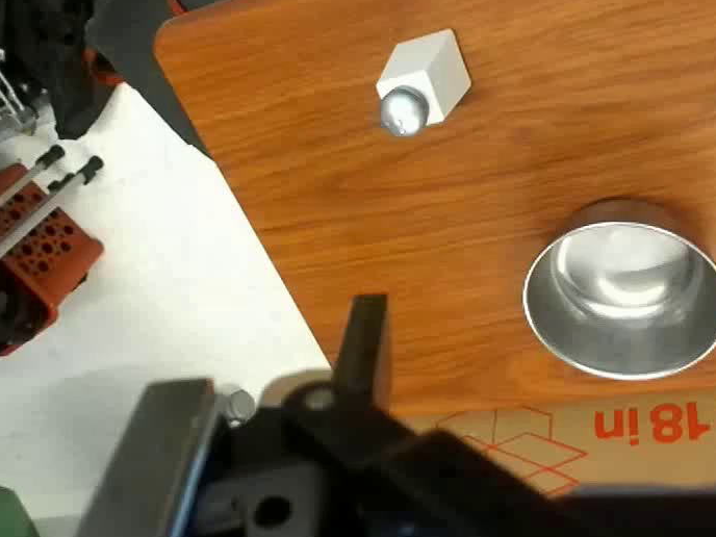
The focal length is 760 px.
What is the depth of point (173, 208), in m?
1.68
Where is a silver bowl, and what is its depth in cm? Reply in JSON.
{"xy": [628, 300], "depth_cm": 50.4}
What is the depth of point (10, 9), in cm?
133.3
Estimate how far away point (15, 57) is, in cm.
139.0
